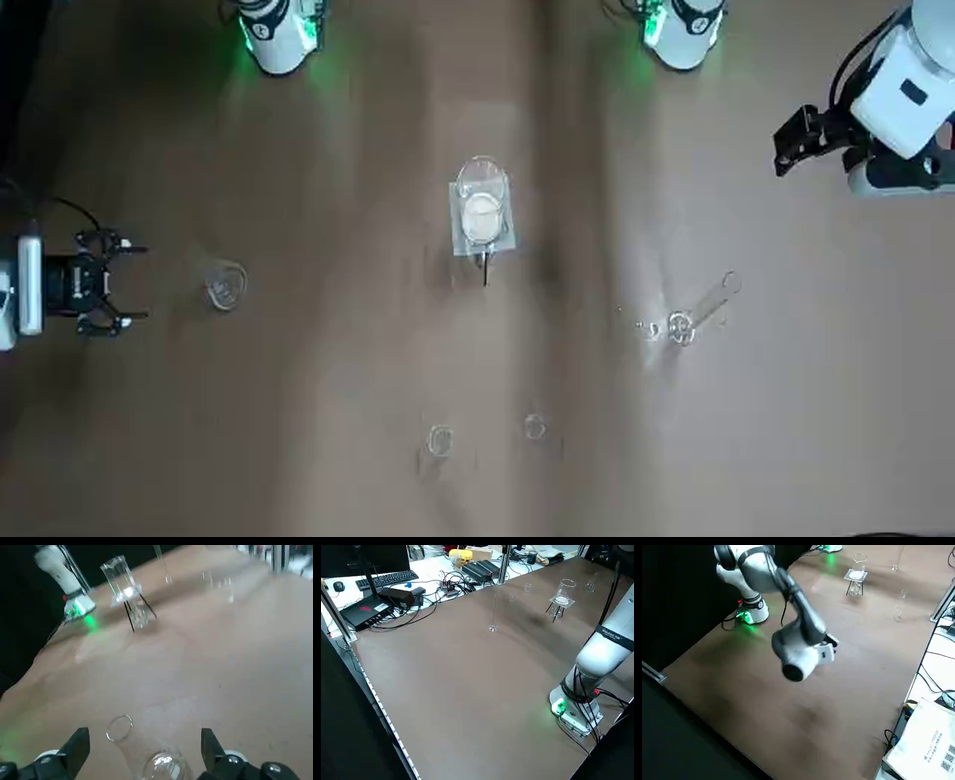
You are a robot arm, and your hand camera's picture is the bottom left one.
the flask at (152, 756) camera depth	34.3 centimetres
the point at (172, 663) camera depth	51.8 centimetres
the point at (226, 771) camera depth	8.6 centimetres
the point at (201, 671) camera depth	45.3 centimetres
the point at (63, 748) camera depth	10.9 centimetres
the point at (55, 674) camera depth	75.1 centimetres
